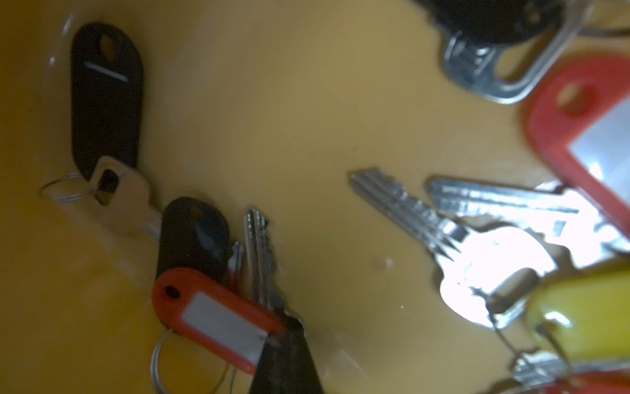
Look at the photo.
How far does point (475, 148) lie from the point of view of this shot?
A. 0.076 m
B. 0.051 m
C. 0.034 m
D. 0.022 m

A

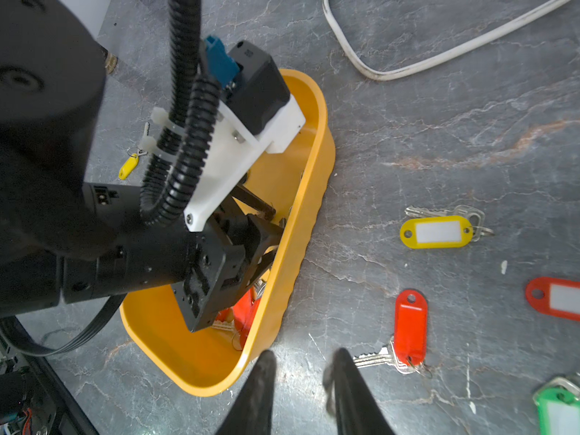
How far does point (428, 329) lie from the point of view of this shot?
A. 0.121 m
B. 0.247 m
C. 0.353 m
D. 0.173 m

D

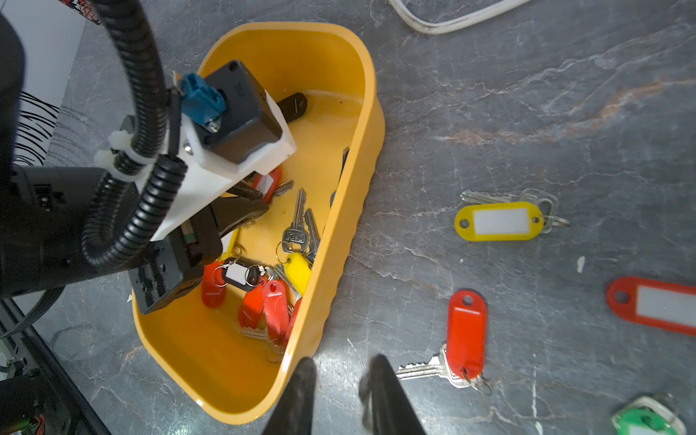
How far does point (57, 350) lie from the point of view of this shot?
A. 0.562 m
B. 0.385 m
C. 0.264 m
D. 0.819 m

B

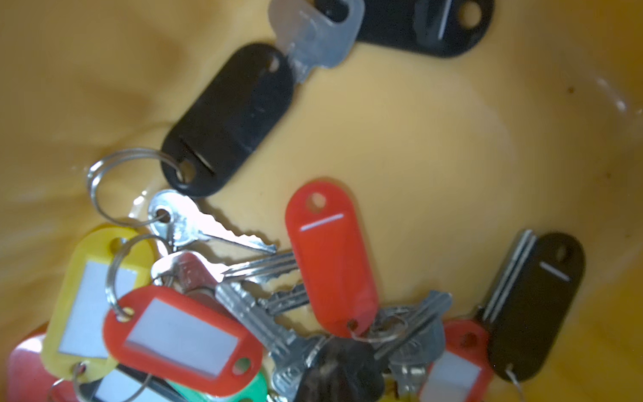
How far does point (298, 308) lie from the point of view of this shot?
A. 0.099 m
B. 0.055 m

A

